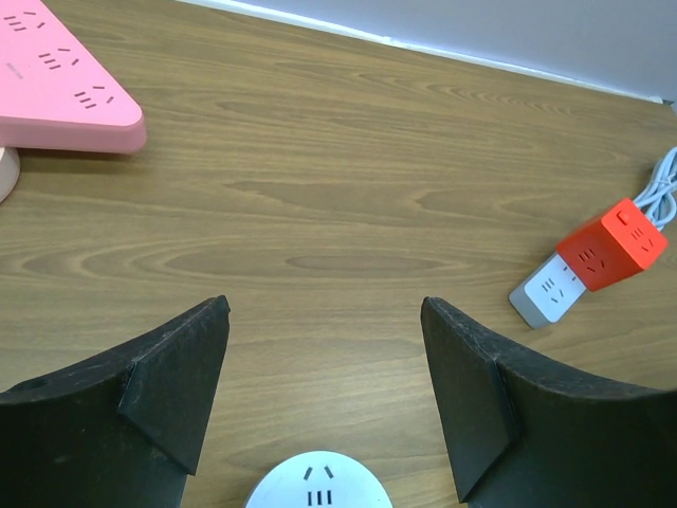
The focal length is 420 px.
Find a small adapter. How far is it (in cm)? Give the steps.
Position in the image: (553, 288)
Edge pixels: (531, 275), (565, 313)
Size in pixels = sqrt((565 - 531)^2 + (313 - 275)^2) = 51 px
Physical size: about 4.7 cm
Depth = focal length * physical size / size in pixels = 420 * 4.7 / 51 = 38.7 cm
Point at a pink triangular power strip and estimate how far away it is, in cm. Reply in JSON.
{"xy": [61, 103], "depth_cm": 28.5}
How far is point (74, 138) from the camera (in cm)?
29.4
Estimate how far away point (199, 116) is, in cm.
38.7
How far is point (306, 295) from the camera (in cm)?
34.5
